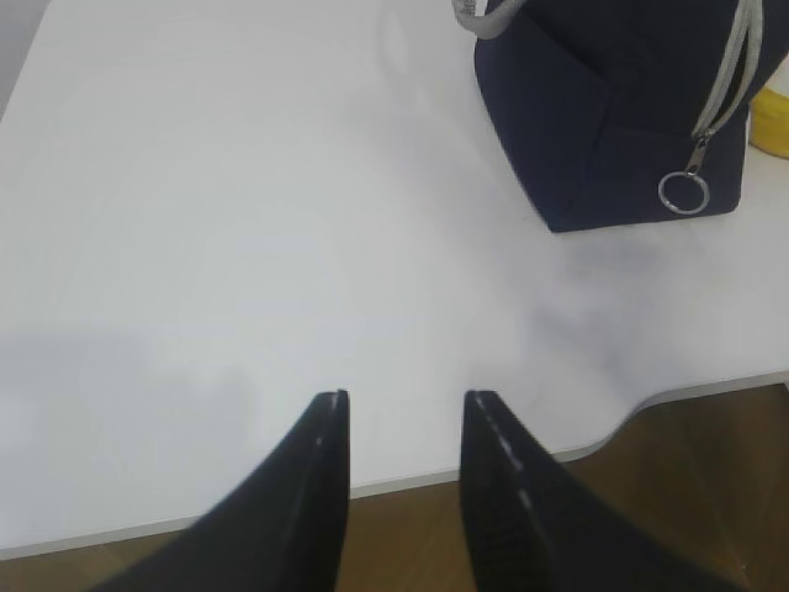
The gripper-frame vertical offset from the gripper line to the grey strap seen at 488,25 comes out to 3.2 inches up.
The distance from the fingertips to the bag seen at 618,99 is 11.3 inches.
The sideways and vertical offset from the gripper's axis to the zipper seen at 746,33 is 7.1 inches to the right and 3.0 inches up.
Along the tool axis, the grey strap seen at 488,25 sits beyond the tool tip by 12.5 inches.
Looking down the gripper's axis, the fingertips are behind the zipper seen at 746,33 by 9.5 inches.
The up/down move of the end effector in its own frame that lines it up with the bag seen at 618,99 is 1.7 inches up.
